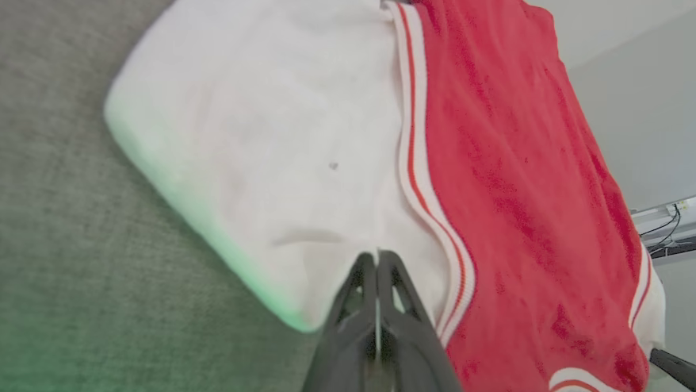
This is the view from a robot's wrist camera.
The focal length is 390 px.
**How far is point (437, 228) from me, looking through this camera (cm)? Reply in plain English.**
Its depth is about 15cm.

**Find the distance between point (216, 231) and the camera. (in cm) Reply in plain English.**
The depth is 10cm.

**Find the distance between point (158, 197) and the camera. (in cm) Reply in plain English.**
It's roughly 10cm from the lens.

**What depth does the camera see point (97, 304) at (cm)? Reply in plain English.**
The depth is 9cm.

